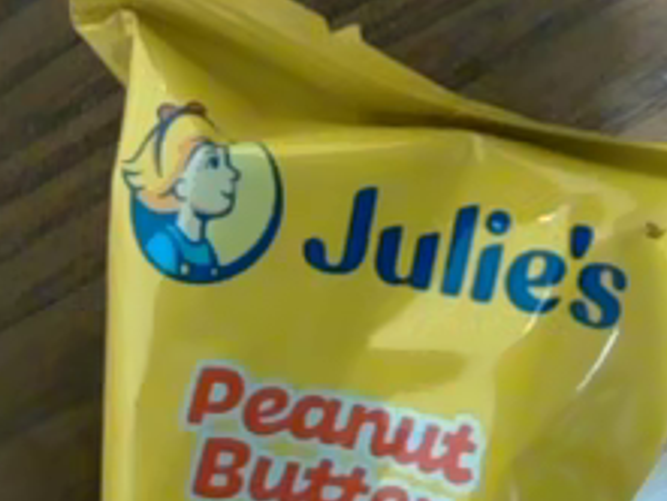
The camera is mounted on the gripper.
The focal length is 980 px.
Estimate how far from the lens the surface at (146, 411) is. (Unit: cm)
Roughly 7.5 cm
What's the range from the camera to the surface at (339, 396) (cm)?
Roughly 7.2 cm
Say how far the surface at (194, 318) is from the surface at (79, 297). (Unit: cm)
Roughly 3.0 cm
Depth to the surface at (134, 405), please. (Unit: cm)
Roughly 7.5 cm
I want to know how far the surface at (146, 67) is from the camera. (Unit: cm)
Roughly 7.6 cm
